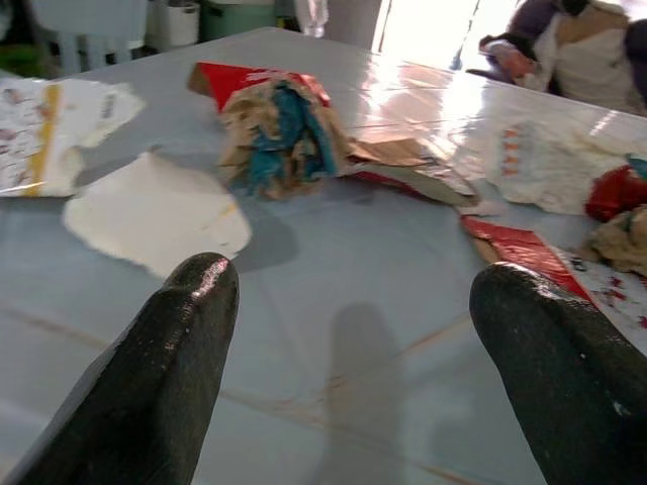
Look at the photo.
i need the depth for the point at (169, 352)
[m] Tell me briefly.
Maybe 0.064 m.
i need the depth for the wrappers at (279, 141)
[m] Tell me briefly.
Maybe 0.235 m.
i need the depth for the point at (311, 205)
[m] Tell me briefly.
Maybe 0.254 m.
